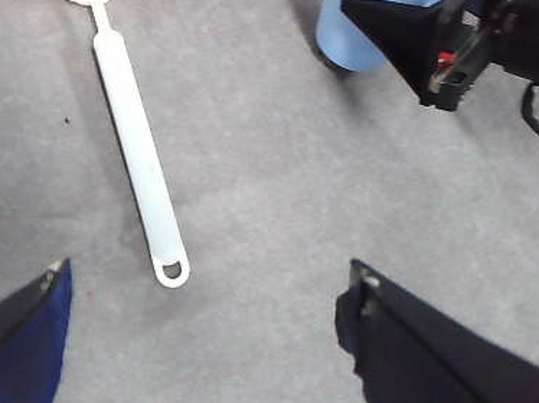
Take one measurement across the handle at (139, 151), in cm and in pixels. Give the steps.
Real span: about 16.7 cm
Opposite edges: (106, 28), (177, 286)
Apparent span = sqrt((177 - 106)^2 + (286 - 28)^2) = 268 px
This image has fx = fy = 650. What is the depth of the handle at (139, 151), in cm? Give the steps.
Distance from the camera = focal length * real span / apparent span = 650 * 16.7 / 268 = 40.5 cm
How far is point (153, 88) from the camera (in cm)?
42.4
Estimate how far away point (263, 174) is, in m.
0.414
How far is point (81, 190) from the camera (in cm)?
37.8
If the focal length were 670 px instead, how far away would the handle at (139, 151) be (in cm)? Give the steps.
Distance from the camera = focal length * real span / apparent span = 670 * 16.7 / 268 = 41.8 cm
